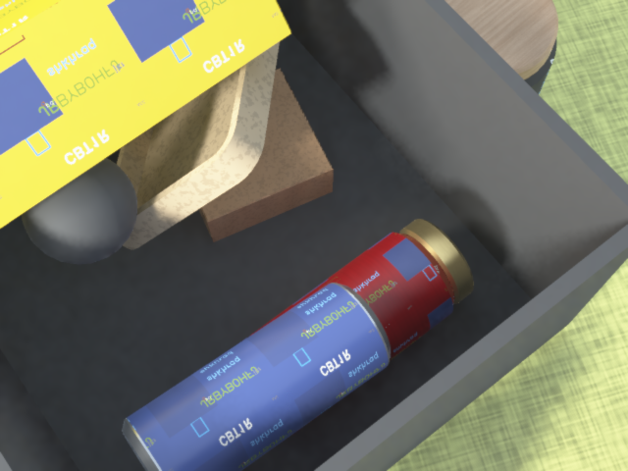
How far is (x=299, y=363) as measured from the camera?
438 mm

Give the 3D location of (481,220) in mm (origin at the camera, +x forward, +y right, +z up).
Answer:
(562, 105, 9)

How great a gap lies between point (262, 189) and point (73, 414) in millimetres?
179

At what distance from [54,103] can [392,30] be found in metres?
0.196

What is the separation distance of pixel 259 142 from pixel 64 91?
98 mm

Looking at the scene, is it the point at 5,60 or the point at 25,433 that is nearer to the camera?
the point at 5,60

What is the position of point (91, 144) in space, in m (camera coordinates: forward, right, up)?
(0.429, -0.106, 0.043)

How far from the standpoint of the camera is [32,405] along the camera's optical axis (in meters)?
0.532

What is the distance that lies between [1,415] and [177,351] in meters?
0.148

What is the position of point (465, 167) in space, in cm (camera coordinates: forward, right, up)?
(53.4, 9.0, 4.1)

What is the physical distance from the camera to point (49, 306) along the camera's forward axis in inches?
22.48

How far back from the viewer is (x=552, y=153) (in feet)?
1.440

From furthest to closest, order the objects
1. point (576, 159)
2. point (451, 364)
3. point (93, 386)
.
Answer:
point (93, 386), point (576, 159), point (451, 364)

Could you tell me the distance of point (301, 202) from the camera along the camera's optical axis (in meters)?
0.592

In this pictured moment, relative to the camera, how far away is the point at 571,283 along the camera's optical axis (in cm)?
39.8

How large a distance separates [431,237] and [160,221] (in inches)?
6.15

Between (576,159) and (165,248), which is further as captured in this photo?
(165,248)

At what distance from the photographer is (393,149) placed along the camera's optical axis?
0.610 m

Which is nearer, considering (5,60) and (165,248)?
(5,60)

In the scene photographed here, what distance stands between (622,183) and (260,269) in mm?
245

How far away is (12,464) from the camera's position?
1.238 ft

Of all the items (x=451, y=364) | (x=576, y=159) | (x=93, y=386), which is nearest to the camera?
(x=451, y=364)

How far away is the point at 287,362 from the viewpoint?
0.437 metres
